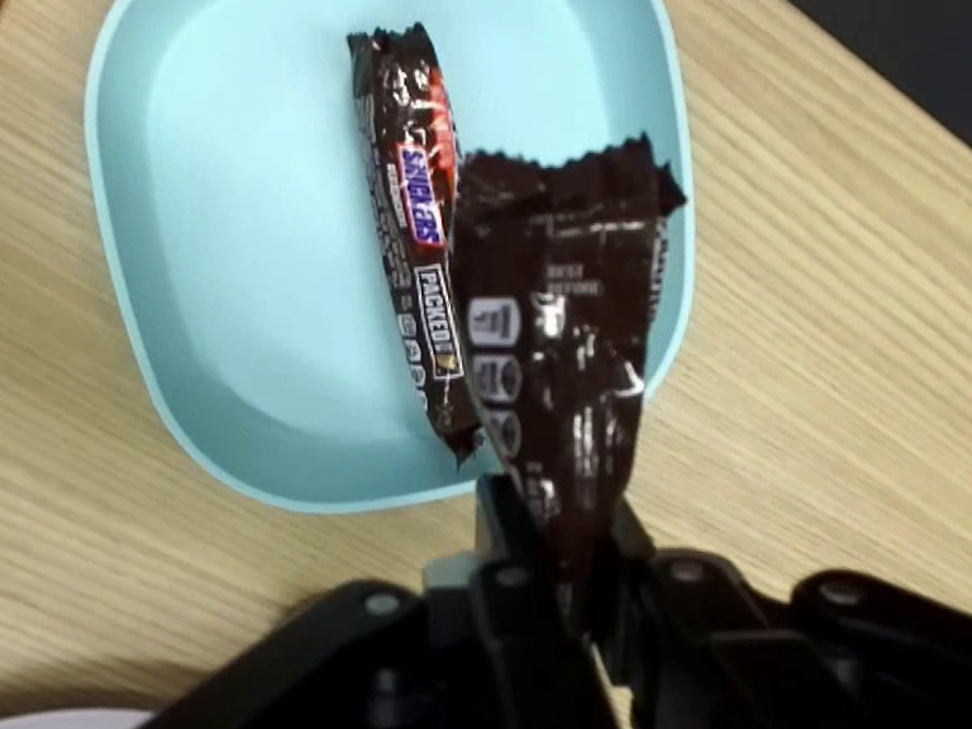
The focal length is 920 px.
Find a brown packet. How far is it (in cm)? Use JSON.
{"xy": [560, 227], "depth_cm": 13.0}
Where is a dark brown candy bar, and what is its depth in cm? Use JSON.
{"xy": [403, 106], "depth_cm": 27.8}
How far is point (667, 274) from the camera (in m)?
0.32
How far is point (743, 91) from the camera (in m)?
0.33
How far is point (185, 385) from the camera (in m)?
0.31
